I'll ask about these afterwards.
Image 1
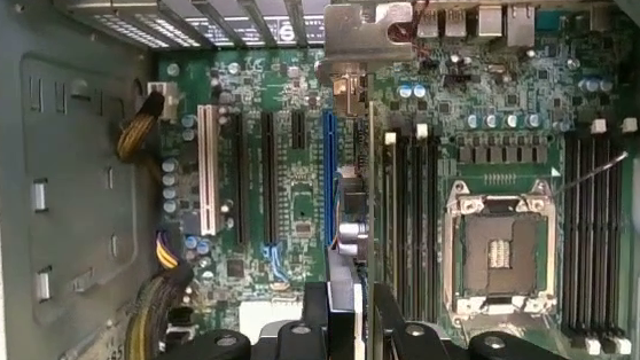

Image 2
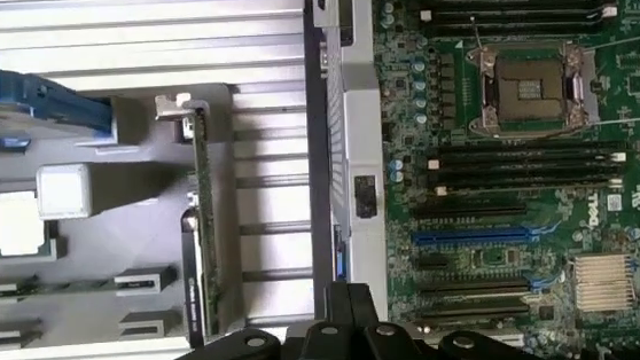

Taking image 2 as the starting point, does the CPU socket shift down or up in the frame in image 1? down
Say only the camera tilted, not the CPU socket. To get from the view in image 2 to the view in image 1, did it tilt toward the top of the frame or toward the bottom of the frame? toward the top of the frame
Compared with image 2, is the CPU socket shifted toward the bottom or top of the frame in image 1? bottom
